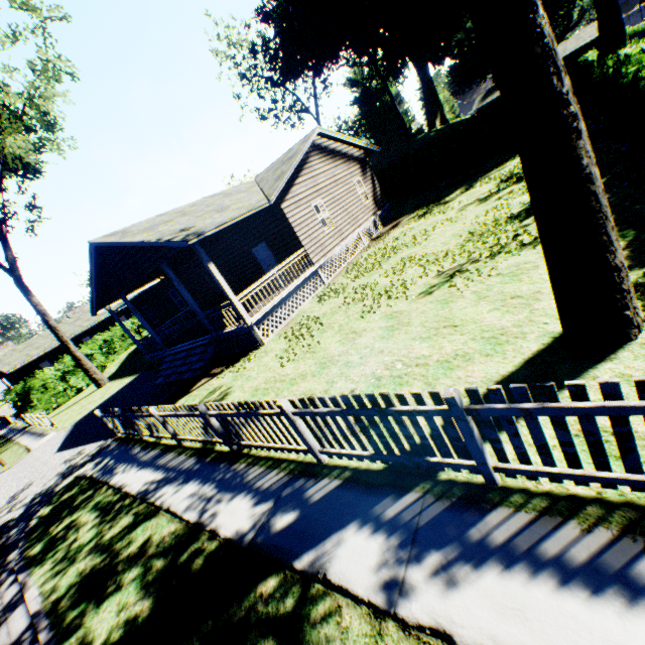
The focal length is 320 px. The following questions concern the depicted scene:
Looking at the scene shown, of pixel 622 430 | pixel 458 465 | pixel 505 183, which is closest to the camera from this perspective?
pixel 622 430

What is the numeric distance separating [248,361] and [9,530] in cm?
825

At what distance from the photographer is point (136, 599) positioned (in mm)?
4527

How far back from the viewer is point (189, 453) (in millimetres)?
7547

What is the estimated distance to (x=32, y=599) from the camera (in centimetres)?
579

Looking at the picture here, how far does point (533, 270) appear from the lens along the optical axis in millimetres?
6855

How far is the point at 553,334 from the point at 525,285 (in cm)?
191

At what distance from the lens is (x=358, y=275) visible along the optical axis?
46.0 ft

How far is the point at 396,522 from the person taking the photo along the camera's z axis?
3.55m

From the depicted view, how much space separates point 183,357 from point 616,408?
627 inches

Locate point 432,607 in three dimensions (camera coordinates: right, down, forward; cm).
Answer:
(94, 243, 275)

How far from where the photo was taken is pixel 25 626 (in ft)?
17.9

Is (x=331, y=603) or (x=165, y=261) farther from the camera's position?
(x=165, y=261)

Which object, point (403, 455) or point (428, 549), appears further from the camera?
point (403, 455)

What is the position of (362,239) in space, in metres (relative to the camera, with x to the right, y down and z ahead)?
(2.35, -4.91, 19.03)

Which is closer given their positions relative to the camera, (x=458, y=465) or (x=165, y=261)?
(x=458, y=465)

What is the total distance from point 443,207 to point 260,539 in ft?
56.8

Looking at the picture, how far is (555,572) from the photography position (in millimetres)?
2539

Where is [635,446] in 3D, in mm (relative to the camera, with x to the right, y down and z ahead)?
(2445, 972, 2520)

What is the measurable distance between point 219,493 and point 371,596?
3.47 meters

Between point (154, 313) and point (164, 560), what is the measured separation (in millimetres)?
24335

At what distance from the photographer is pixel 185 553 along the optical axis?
4793 millimetres

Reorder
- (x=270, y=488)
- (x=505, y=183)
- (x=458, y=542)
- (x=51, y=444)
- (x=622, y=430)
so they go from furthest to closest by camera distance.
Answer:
(x=51, y=444)
(x=505, y=183)
(x=270, y=488)
(x=458, y=542)
(x=622, y=430)
